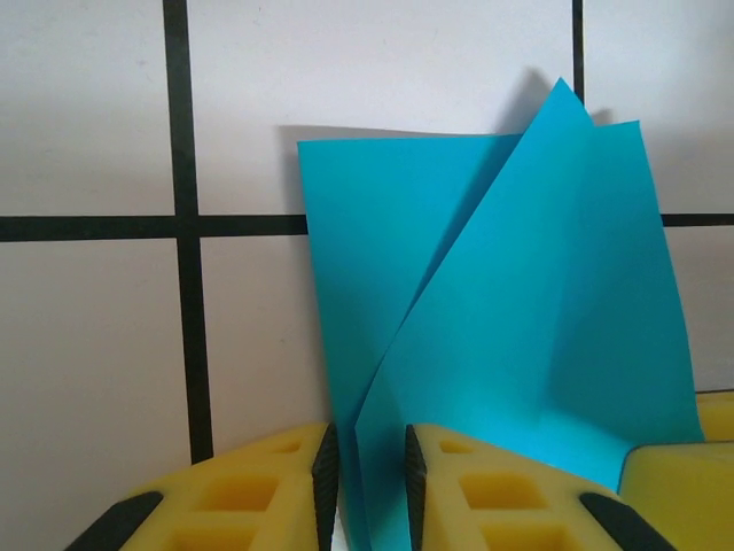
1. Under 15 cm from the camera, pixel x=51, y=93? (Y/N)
Y
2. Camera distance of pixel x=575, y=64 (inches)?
4.7 in
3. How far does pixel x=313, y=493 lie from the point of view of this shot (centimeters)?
6.7 cm
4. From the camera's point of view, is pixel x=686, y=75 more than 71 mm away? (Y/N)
Y
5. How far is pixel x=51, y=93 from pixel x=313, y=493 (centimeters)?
7.5 cm
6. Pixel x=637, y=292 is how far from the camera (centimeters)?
12.0 cm
